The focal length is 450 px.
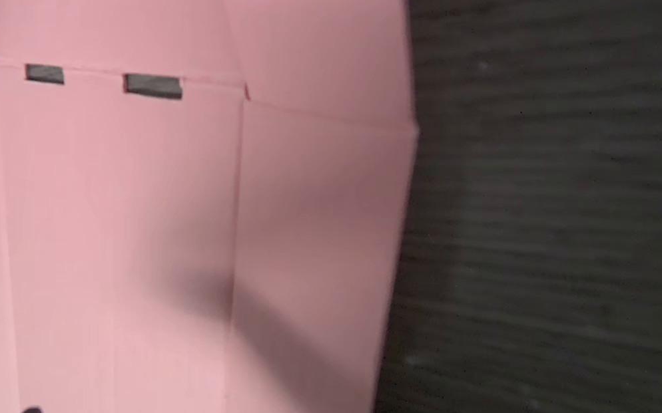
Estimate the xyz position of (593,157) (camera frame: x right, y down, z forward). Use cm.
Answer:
(3.6, -0.7, 7.9)

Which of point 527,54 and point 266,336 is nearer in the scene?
point 527,54

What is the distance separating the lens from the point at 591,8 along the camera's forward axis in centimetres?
7.5

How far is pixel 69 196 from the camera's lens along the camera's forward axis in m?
0.113

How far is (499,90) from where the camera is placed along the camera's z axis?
0.081 metres

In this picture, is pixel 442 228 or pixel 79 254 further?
pixel 79 254

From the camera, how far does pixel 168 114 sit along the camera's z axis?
0.095 m

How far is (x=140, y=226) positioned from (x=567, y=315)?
8.6 cm

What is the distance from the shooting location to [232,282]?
0.330ft

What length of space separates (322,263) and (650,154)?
0.165 ft

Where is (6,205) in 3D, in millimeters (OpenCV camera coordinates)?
(-106, 0, 125)

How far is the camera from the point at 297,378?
0.101 metres

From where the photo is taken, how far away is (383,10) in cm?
7.8

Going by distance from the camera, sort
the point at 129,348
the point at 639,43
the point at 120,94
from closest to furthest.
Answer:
the point at 639,43 < the point at 120,94 < the point at 129,348

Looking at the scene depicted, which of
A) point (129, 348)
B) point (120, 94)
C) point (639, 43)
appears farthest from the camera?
point (129, 348)

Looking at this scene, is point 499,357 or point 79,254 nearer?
point 499,357

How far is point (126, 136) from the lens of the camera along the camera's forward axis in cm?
10.0

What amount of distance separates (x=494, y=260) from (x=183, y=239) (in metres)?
0.063

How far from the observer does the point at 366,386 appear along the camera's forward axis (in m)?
0.095

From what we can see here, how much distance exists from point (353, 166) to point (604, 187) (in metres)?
0.035

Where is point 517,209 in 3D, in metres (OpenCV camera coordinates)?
(0.028, 0.000, 0.084)

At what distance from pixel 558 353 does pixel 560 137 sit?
0.108ft
